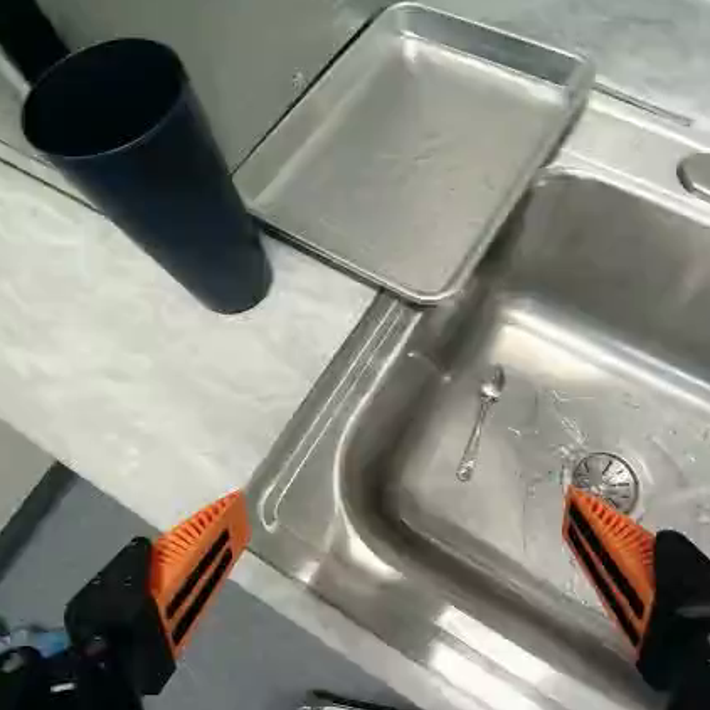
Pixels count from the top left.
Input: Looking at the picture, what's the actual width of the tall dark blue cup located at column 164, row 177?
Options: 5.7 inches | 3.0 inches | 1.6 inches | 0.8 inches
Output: 3.0 inches
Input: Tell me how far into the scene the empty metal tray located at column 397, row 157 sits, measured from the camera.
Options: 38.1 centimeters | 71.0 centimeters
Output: 38.1 centimeters
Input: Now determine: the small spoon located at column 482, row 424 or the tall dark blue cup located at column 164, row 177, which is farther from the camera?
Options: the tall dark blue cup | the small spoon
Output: the small spoon
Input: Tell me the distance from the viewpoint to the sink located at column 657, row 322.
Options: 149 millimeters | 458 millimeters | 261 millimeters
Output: 458 millimeters
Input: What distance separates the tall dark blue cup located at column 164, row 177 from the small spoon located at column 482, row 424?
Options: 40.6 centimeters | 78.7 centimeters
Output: 40.6 centimeters
